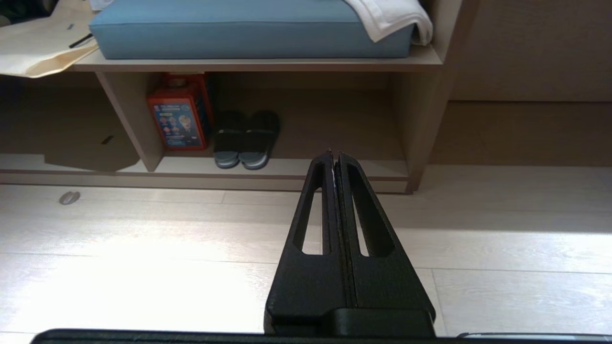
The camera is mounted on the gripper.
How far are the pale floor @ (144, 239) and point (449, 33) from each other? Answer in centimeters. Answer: Roughly 92 centimeters.
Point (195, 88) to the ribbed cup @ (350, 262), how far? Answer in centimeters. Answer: No ribbed cup in view.
